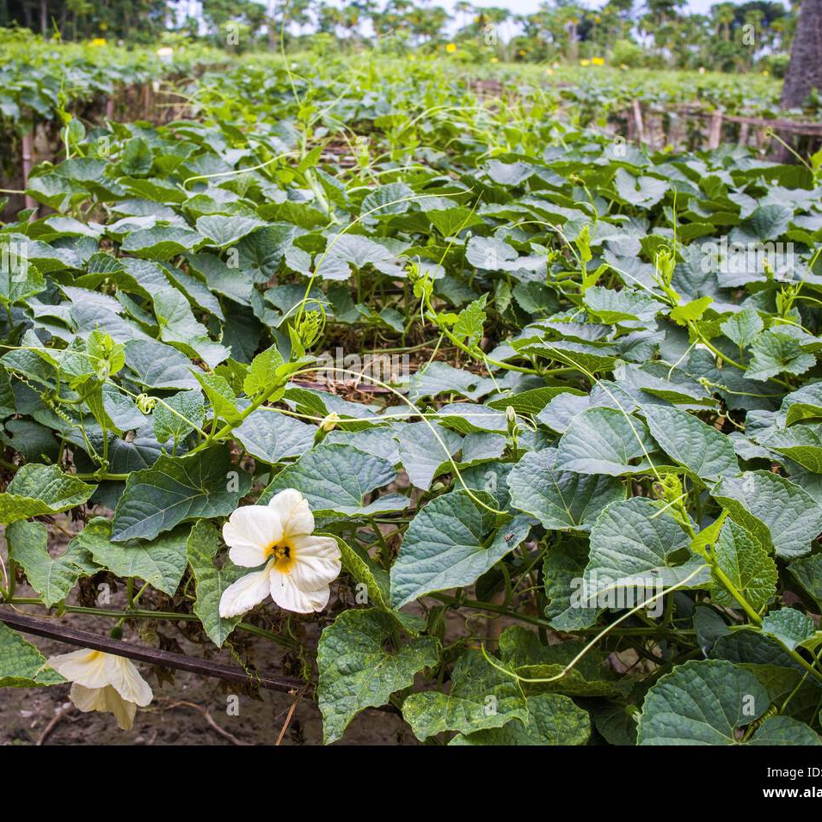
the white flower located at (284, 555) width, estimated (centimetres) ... 11
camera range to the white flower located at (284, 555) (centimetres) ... 120
